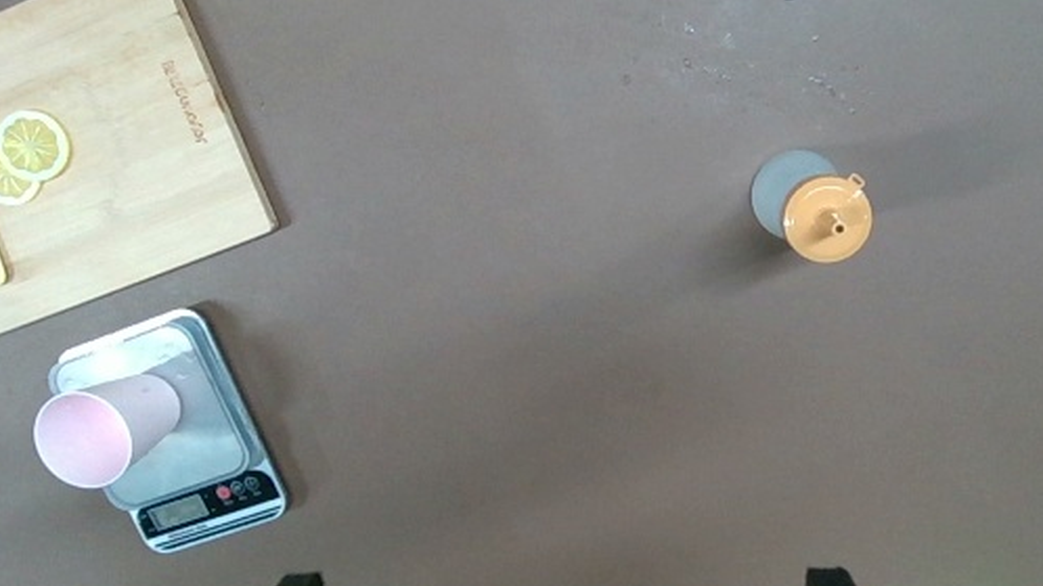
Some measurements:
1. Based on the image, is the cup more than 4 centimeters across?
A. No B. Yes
B
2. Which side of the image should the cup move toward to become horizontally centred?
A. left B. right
B
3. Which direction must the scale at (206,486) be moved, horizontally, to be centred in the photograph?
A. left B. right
B
